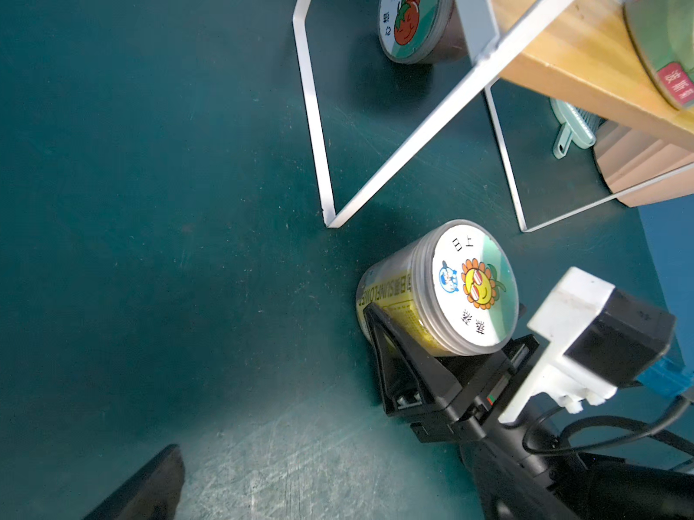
Q1. How far is the surface at (86,138) from where the picture was taken? Measure in cm. Number only.
A1. 17.2

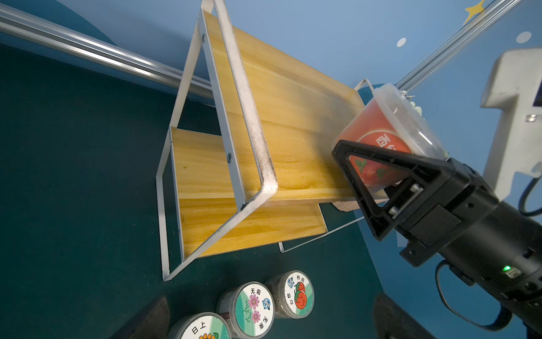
Q2. How far is the surface at (183,133) from where the picture was taken? Measure in cm. Number only.
A2. 33.5

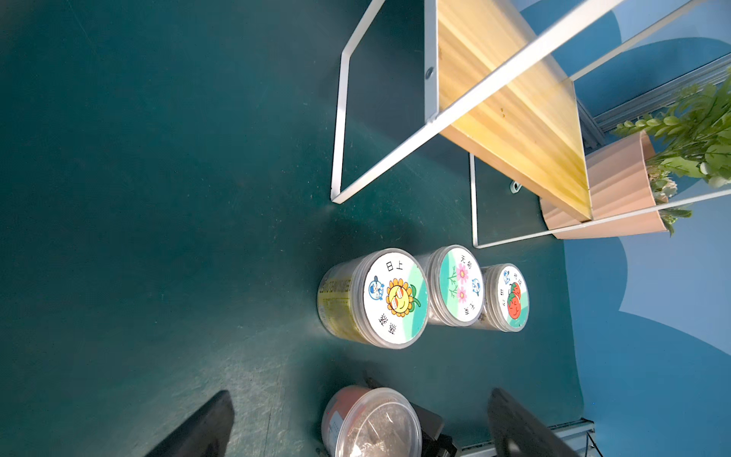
Q3. How far is the surface at (294,251) from where the picture was taken? Measure in cm. Number only.
A3. 26.2

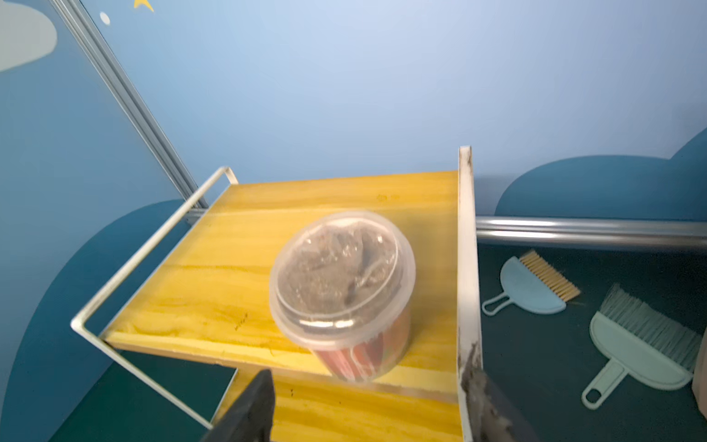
Q4. How far is the surface at (108,181) from where the picture was taken? Measure in cm. Number only.
A4. 69.0

